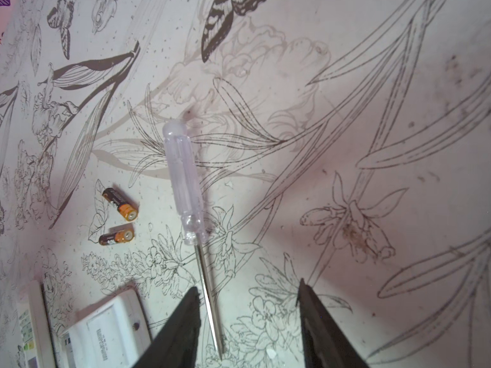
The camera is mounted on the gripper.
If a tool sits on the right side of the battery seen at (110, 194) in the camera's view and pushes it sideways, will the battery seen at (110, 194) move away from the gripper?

Yes

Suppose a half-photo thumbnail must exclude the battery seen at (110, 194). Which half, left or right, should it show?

Right

